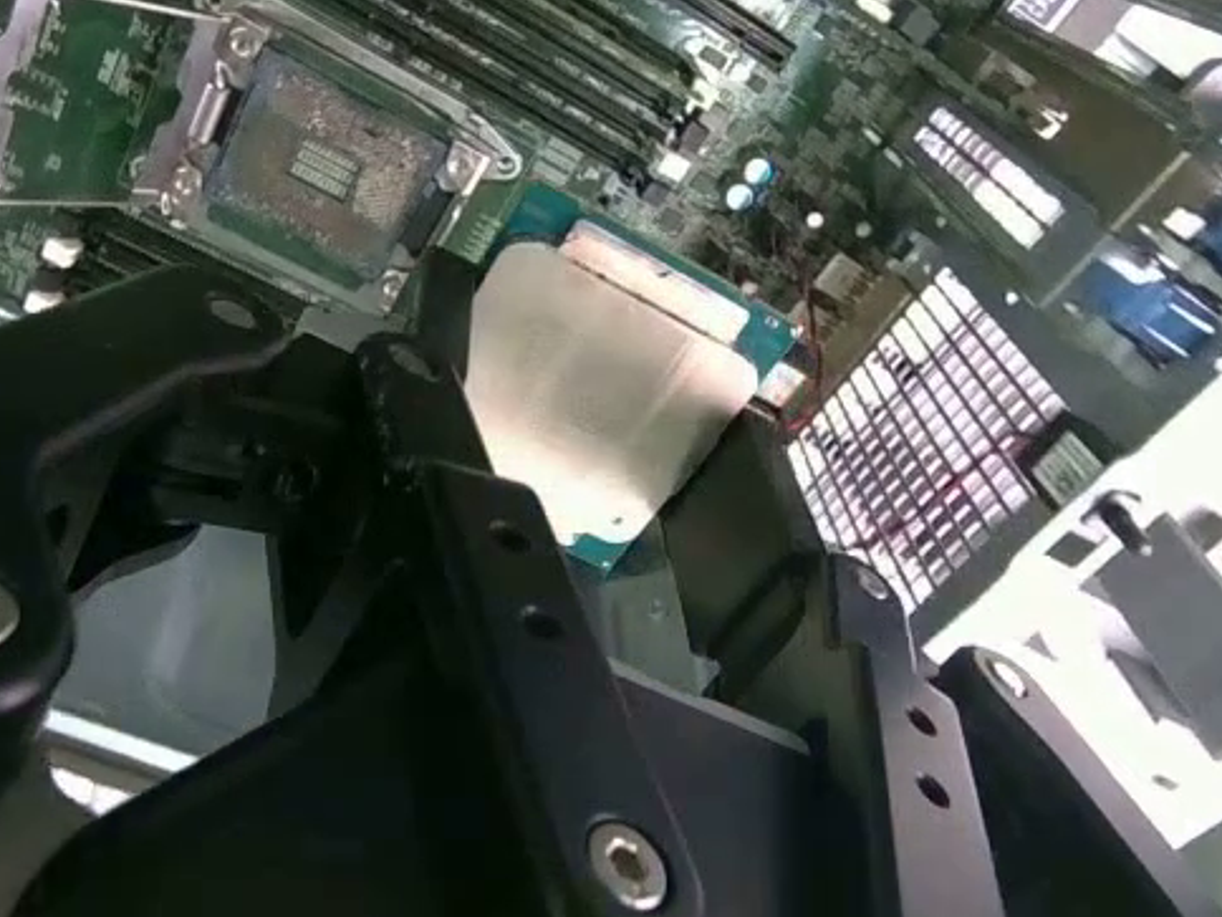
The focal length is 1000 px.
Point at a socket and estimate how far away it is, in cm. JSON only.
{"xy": [309, 162], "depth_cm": 30.0}
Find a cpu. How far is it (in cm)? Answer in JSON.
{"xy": [604, 395], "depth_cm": 14.7}
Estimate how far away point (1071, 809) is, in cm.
9.8
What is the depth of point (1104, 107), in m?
0.22
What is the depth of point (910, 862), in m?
0.08
